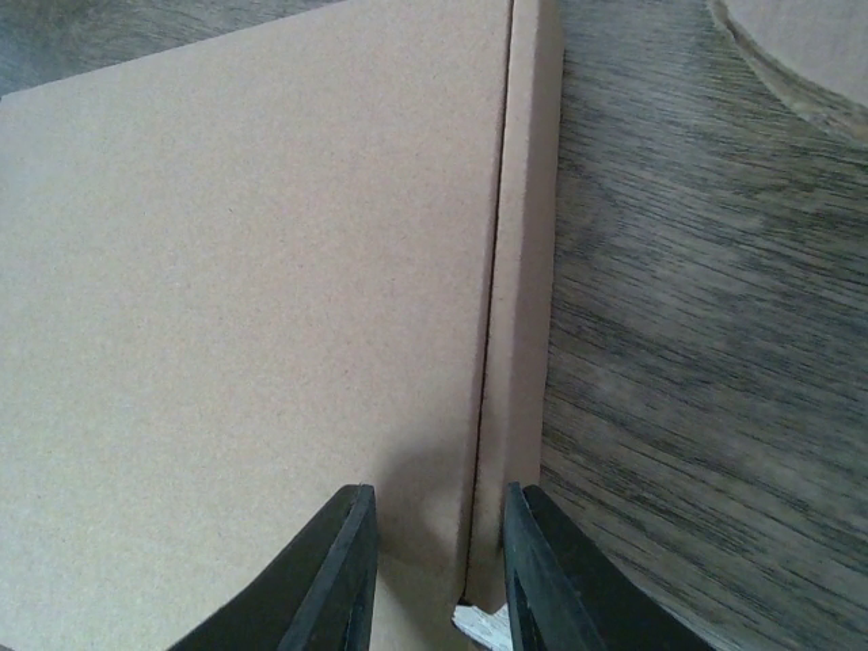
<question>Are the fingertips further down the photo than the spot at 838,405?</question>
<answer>Yes.</answer>
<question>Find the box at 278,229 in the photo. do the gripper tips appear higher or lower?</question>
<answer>The gripper tips are lower in the photo.</answer>
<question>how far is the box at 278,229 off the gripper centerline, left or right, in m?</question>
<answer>Estimate: 0.037m to the left.</answer>
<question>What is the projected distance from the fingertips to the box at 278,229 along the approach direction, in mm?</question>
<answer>47mm in the pointing direction.</answer>
